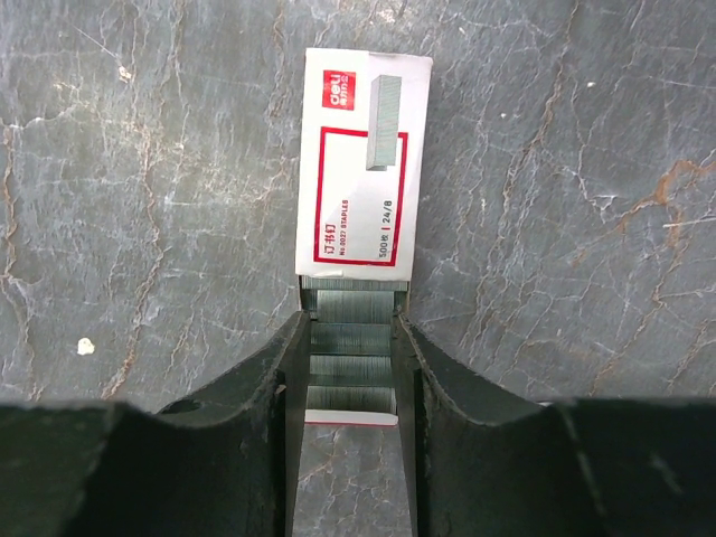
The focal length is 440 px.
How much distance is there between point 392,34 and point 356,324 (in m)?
0.095

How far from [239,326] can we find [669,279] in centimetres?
15.9

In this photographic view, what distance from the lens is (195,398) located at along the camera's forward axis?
0.080 meters

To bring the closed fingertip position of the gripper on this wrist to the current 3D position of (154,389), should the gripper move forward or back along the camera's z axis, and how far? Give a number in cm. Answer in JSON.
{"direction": "forward", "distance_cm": 1.9}

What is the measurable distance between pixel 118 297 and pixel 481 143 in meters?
0.139

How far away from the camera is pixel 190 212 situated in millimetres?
149

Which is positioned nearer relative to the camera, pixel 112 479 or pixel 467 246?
pixel 112 479

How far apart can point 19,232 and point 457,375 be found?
154mm

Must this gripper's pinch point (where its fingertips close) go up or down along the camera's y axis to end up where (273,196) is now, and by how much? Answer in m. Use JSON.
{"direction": "up", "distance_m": 0.043}

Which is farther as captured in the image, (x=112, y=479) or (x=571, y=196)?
(x=571, y=196)

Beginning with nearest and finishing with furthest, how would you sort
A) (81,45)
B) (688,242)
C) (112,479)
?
1. (112,479)
2. (81,45)
3. (688,242)

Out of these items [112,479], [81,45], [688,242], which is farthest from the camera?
[688,242]

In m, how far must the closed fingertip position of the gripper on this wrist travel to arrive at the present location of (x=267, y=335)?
0.034

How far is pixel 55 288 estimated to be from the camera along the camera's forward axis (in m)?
0.156

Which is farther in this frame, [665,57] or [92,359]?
[92,359]

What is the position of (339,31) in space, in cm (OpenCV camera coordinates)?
(-0.5, -7.4, 13.5)

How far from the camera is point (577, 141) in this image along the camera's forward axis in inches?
5.71

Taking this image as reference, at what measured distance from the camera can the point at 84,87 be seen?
5.41 inches

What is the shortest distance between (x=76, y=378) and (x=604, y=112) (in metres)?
0.213

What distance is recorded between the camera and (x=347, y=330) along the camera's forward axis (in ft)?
0.504

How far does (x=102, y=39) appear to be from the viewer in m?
0.134

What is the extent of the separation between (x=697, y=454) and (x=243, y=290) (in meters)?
0.142

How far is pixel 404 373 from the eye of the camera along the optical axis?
0.123 m

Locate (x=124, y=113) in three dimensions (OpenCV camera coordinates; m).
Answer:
(-0.075, -0.050, 0.140)

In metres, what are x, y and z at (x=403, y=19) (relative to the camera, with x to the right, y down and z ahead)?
(0.015, -0.077, 0.134)

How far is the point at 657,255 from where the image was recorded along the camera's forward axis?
0.157 m

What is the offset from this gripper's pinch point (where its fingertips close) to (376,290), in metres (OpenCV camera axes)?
(0.009, -0.011, 0.000)
